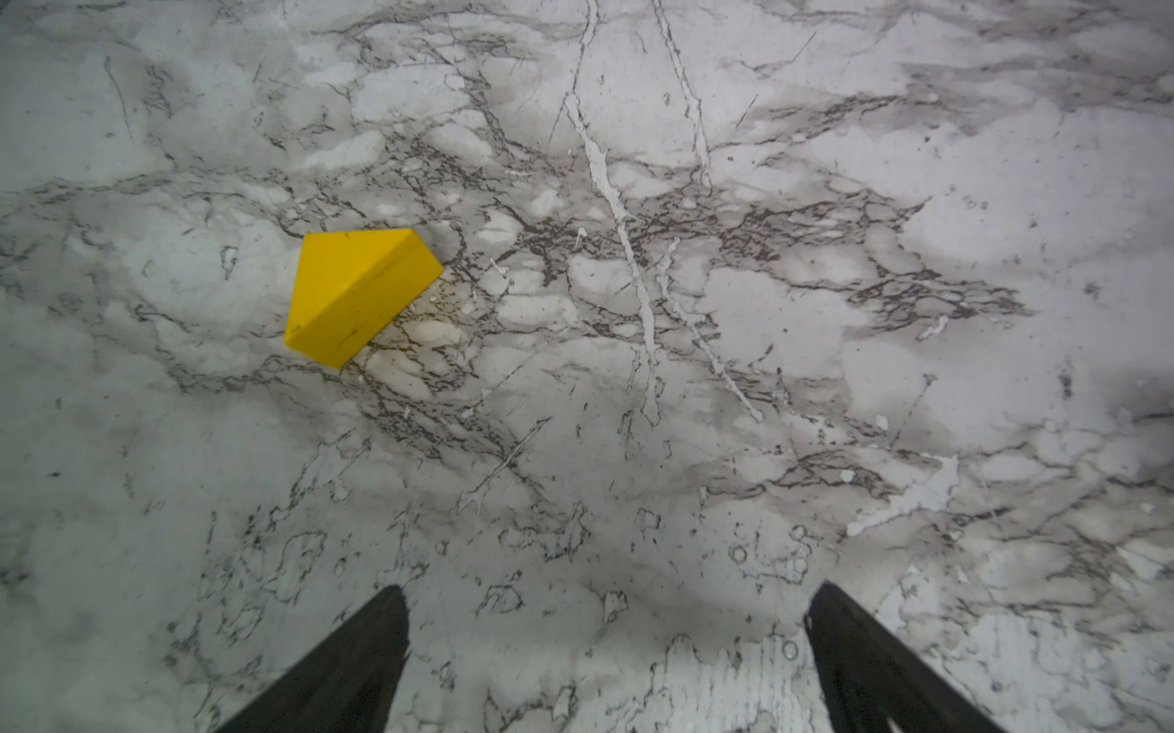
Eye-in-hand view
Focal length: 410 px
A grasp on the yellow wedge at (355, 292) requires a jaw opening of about 5.4 cm.
